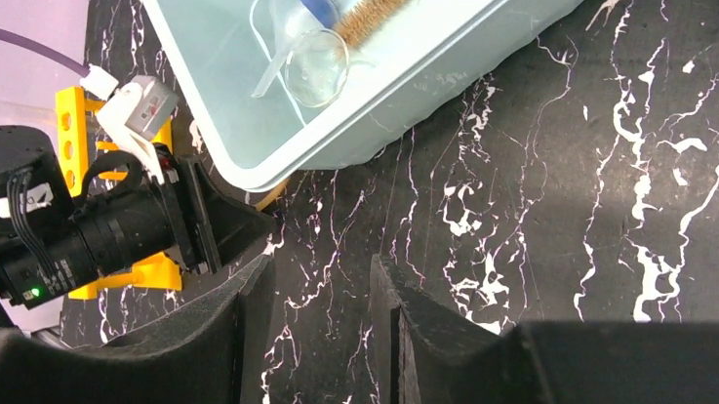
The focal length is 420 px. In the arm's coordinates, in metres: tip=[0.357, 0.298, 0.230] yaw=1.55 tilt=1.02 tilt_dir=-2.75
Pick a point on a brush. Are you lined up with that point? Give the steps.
Brush: pixel (379, 7)
Going straight down, the gripper lands at: (475, 240)
Error right in the image: about -0.070 m
Error up in the image: about 0.193 m
Image right, in the arm's axes = (cos(yaw), sin(yaw)) = (cos(1.55), sin(1.55)) = (0.021, 1.000)
Image up, in the arm's axes = (-sin(yaw), cos(yaw)) = (-1.000, 0.021)
Move = error right * image right + error up * image up = -0.070 * (0.021, 1.000) + 0.193 * (-1.000, 0.021) = (-0.194, -0.066) m
Goal = tip + move = (0.357, 0.298) + (-0.194, -0.066) = (0.163, 0.232) m
Length of the move = sqrt((-0.194)^2 + (-0.066)^2) = 0.205 m
Lined up (within 0.02 m)? 0.205 >= 0.02, so no
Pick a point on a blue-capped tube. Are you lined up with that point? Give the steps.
Blue-capped tube: pixel (316, 0)
Going straight down, the gripper lands at: (475, 240)
Error right in the image: about -0.115 m
Error up in the image: about 0.200 m
Image right, in the arm's axes = (cos(yaw), sin(yaw)) = (cos(1.55), sin(1.55)) = (0.021, 1.000)
Image up, in the arm's axes = (-sin(yaw), cos(yaw)) = (-1.000, 0.021)
Move = error right * image right + error up * image up = -0.115 * (0.021, 1.000) + 0.200 * (-1.000, 0.021) = (-0.202, -0.111) m
Goal = tip + move = (0.357, 0.298) + (-0.202, -0.111) = (0.155, 0.187) m
Length of the move = sqrt((-0.202)^2 + (-0.111)^2) = 0.230 m
Lined up (within 0.02 m)? 0.230 >= 0.02, so no
